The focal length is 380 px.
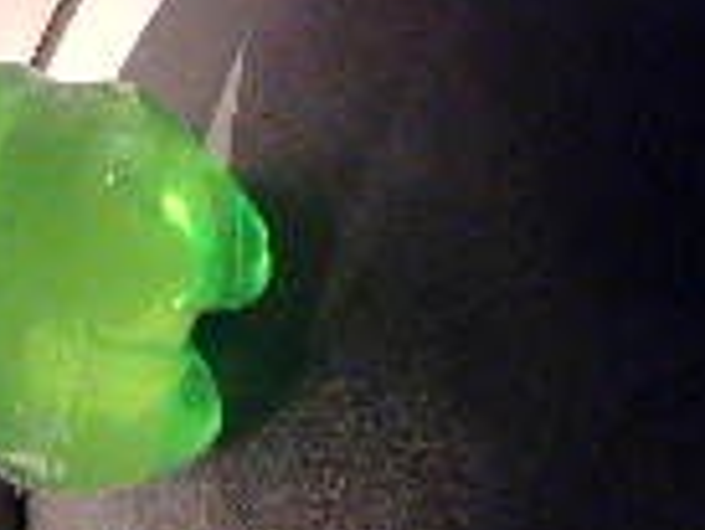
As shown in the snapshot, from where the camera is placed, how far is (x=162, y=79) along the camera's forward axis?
0.212m

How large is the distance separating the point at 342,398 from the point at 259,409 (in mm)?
18

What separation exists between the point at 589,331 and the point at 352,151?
4.5 centimetres

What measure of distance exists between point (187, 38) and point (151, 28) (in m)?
0.315

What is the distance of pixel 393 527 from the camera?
3.8 cm

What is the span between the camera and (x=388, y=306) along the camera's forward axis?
49 mm

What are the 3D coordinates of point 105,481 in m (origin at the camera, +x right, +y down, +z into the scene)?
(-0.035, 0.030, 0.044)

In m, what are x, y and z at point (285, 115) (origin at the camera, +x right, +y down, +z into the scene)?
(-0.014, -0.033, 0.084)

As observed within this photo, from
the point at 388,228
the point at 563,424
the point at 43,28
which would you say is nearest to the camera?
the point at 563,424

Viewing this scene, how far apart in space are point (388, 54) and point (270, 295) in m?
0.048

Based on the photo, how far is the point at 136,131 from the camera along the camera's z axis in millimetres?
44

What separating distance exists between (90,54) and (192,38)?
568 mm

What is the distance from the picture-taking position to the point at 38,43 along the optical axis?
50.5 cm

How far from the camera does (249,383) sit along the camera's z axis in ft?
0.205

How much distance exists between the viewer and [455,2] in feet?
0.194

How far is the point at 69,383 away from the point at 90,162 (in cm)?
2.4

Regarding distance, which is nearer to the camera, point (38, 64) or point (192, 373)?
point (192, 373)

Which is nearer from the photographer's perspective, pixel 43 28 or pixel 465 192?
pixel 465 192

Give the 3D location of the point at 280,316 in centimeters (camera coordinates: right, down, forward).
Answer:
(-1.2, 0.8, 6.2)

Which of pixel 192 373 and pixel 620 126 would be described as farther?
pixel 192 373

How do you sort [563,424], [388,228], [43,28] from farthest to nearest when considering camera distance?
[43,28] > [388,228] > [563,424]

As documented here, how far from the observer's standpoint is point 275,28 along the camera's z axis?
109 mm

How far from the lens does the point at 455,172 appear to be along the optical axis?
0.049m
